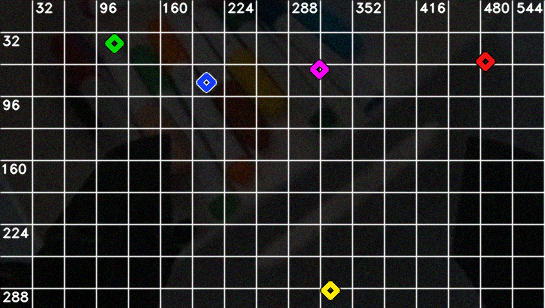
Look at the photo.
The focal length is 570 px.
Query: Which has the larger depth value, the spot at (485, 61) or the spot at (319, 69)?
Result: The spot at (319, 69).
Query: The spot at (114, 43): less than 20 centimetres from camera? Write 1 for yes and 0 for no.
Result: 0
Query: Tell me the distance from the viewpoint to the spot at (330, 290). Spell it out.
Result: Twenty-nine centimetres.
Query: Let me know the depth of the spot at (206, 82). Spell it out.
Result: Thirty-four centimetres.
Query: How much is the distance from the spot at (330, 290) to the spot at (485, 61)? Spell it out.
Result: Fifteen centimetres.
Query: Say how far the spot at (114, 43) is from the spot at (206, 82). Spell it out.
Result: Seven centimetres.
